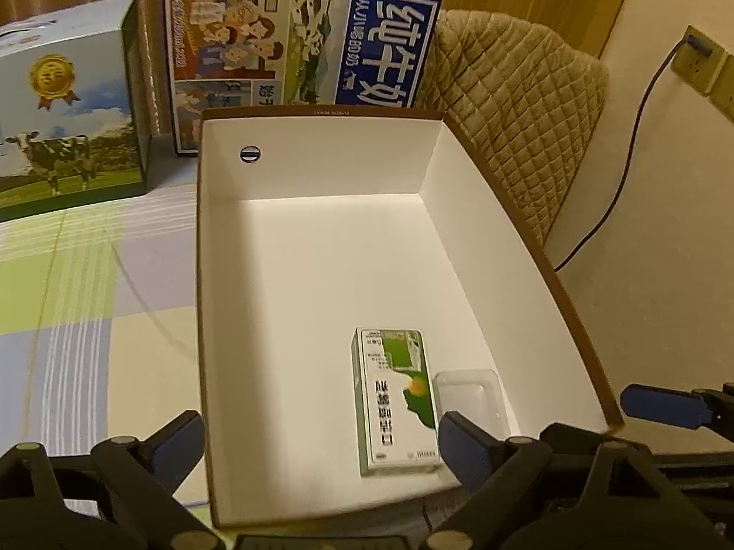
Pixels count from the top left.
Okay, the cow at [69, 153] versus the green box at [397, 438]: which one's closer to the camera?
green box
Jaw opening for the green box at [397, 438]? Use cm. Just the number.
5.8
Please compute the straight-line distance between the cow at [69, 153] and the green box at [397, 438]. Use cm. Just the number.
40.7
